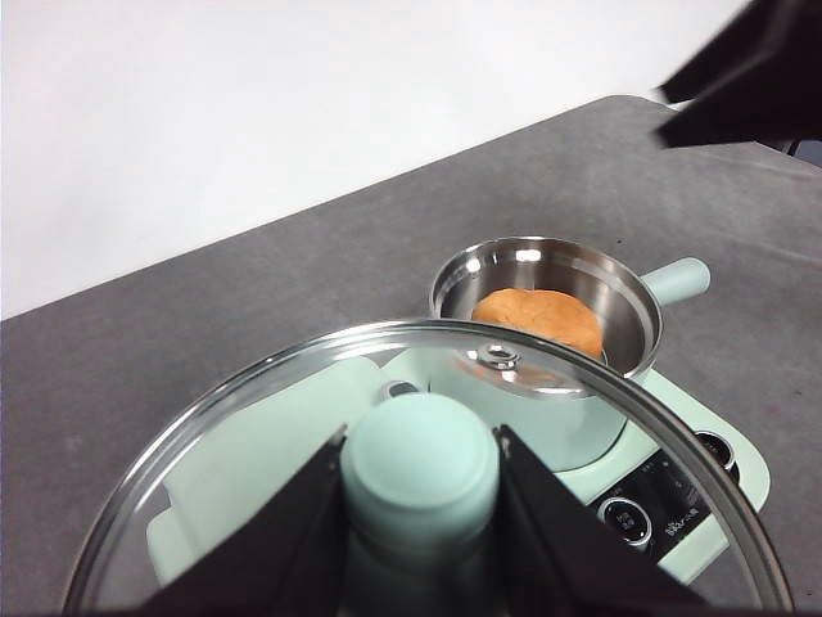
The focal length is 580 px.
Measured across, the mint-green knob comes to 27 millimeters.
From the lens, the mint-green knob is about 107 millimeters away.
